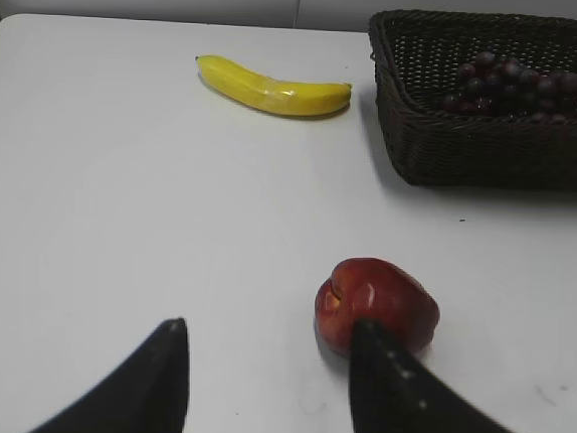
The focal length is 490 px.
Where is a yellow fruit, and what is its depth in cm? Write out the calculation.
Pixel: (261, 92)
Edges: (201, 75), (344, 105)
Apparent size = √((344 - 201)² + (105 - 75)²) = 146 px
Actual size ≈ 16.9 cm
Depth = focal length × actual size / apparent size = 490 × 16.9 / 146 = 56.7 cm
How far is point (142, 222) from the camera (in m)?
0.45
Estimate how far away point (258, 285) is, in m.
0.41
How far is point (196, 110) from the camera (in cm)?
55.3
